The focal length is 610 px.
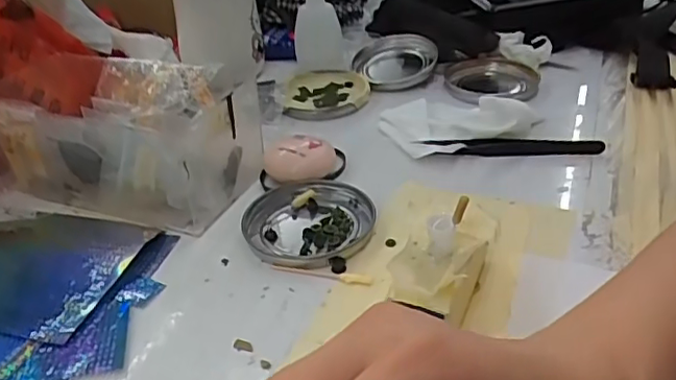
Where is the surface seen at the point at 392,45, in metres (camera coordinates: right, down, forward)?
(0.053, -0.139, 0.591)

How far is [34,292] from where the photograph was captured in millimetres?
341

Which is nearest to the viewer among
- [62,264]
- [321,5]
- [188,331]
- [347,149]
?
[188,331]

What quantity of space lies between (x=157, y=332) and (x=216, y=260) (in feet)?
0.189

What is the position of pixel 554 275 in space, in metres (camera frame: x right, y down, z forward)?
(0.115, 0.045, 0.327)

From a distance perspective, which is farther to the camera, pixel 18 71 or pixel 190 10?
pixel 190 10

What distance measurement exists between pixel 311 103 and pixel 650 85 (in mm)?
276

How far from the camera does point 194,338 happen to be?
0.306 m

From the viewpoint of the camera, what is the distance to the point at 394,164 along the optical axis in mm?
450

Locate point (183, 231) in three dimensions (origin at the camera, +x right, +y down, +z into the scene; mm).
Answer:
(-96, 25, 380)

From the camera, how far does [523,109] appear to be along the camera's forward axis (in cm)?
44.6

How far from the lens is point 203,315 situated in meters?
0.321

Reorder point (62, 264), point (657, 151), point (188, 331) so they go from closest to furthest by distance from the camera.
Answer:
1. point (188, 331)
2. point (62, 264)
3. point (657, 151)

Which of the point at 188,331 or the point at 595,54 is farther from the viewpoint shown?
the point at 595,54

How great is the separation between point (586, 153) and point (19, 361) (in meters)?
0.369

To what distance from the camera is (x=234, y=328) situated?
1.019ft

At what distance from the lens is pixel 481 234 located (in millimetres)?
305

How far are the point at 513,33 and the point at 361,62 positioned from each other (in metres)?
0.143

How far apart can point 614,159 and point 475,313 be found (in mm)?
182

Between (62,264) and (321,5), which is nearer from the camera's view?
(62,264)

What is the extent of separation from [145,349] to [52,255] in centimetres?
11.2

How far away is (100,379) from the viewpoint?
11.27 inches

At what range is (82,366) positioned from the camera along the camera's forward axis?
29.4 cm
